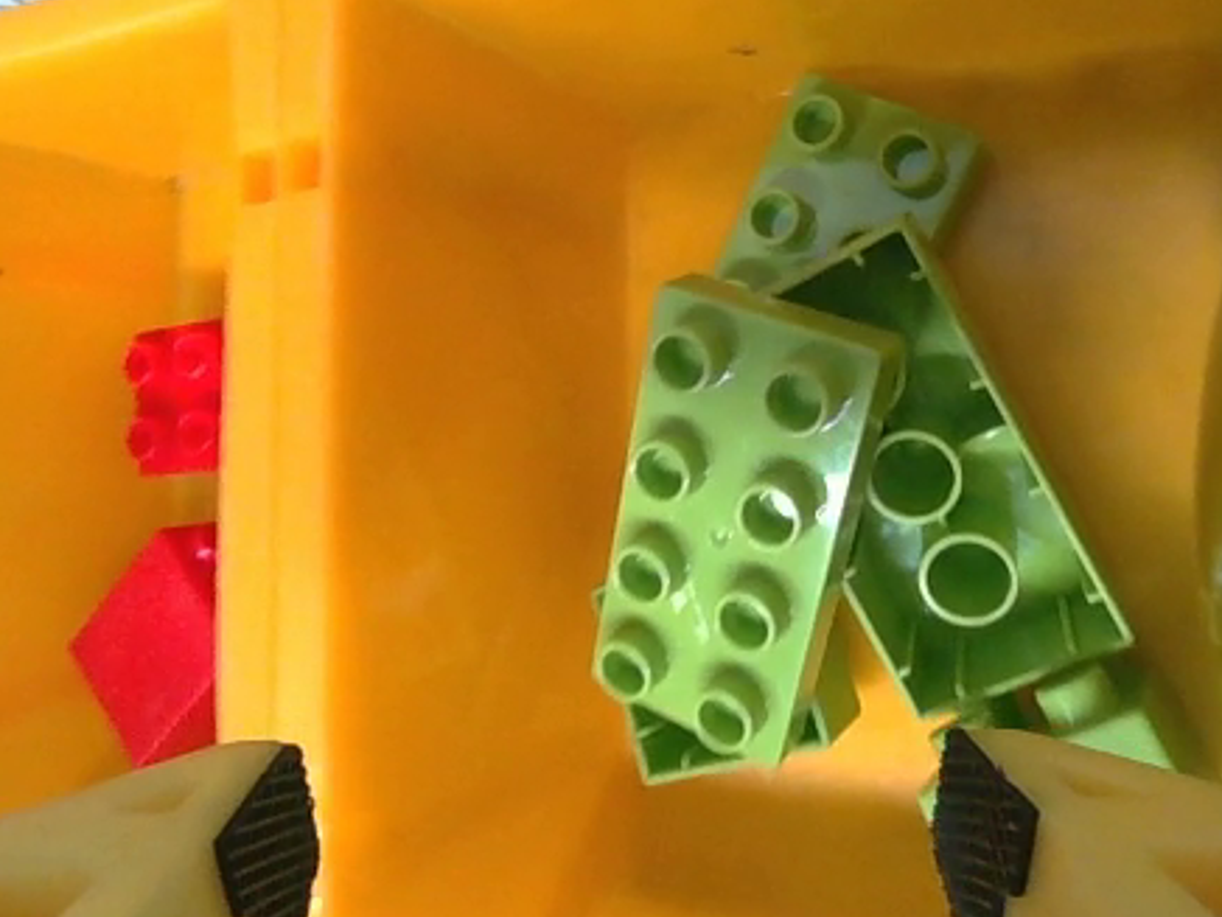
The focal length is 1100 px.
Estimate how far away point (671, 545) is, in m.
0.151
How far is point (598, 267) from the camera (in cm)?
19.3
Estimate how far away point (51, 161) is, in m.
0.230
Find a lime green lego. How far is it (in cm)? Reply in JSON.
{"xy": [766, 396], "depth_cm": 13.7}
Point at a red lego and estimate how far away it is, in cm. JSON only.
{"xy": [169, 363], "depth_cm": 23.0}
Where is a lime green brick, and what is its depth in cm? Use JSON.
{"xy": [979, 595], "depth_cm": 15.0}
